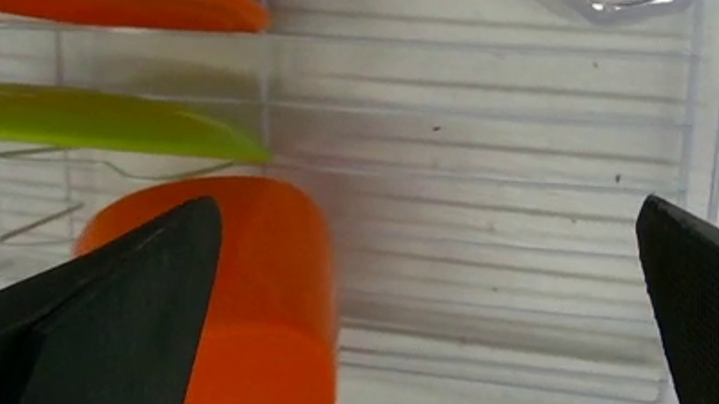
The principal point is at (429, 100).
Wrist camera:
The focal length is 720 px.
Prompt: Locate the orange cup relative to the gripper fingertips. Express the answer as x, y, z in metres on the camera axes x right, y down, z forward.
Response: [-0.059, 0.089, 0.105]

